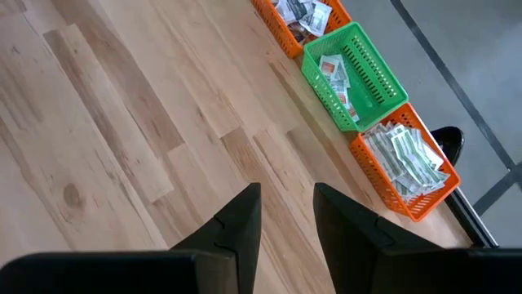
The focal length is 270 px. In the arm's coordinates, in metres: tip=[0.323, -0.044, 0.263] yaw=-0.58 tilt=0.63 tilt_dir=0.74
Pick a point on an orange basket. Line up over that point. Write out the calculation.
Orange basket: pixel (418, 208)
Spot straight below the gripper: (239, 206)
Offset right in the picture ≈ 0.262 m
Offset up in the picture ≈ -0.002 m
Picture right, in the arm's axes = (cos(yaw), sin(yaw)) = (cos(-0.58), sin(-0.58)) = (0.836, -0.548)
Picture up, in the arm's axes = (-sin(yaw), cos(yaw)) = (0.548, 0.836)
Move = offset right × picture right + offset up × picture up = 0.262 × (0.836, -0.548) + (-0.002) × (0.548, 0.836) = (0.218, -0.145) m
New position = tip + move = (0.323, -0.044) + (0.218, -0.145) = (0.541, -0.189) m
Distance to move = √(0.218² + (-0.145)²) = 0.262 m
Lined up before moving (within 0.02 m)? 0.262 ≥ 0.02, so no
